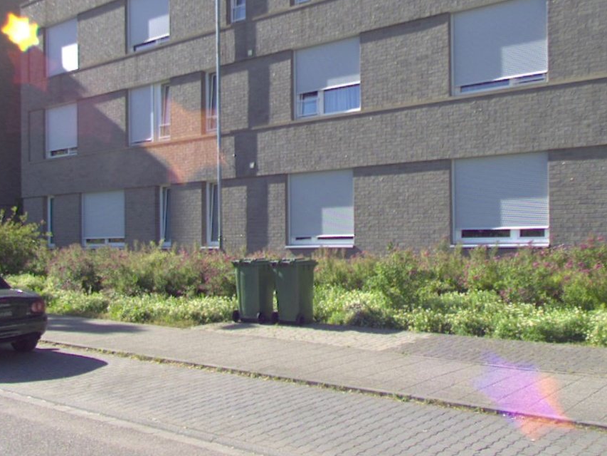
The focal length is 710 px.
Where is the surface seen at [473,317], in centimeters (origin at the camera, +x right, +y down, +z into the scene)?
(244, 126, 1046)

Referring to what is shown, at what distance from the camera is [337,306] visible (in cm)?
1215

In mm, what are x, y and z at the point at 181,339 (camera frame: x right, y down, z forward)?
(-1748, 1541, 9994)

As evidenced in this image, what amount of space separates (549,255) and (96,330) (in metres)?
7.89

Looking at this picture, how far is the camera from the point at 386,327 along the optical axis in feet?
36.0

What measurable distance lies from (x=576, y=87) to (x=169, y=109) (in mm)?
12065

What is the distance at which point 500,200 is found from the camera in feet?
49.0

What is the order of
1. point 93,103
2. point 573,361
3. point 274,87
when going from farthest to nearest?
point 93,103
point 274,87
point 573,361

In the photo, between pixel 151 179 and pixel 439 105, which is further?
pixel 151 179

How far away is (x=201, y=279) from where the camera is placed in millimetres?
14154

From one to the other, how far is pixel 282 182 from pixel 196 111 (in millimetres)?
3777

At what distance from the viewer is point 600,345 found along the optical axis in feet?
30.1

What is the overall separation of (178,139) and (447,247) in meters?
9.39

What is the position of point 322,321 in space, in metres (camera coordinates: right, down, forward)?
(0.30, 1.52, 11.85)

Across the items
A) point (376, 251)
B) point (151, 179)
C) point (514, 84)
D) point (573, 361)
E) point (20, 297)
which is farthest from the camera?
point (151, 179)

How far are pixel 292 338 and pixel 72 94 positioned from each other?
54.9ft

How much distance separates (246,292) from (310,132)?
688 centimetres

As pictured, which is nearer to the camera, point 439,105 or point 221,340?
point 221,340

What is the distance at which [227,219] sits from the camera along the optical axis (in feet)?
63.6

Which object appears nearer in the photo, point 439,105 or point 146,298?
point 146,298

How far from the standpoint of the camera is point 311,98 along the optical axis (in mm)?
17849

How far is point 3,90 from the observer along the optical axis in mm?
32641

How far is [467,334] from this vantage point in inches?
406
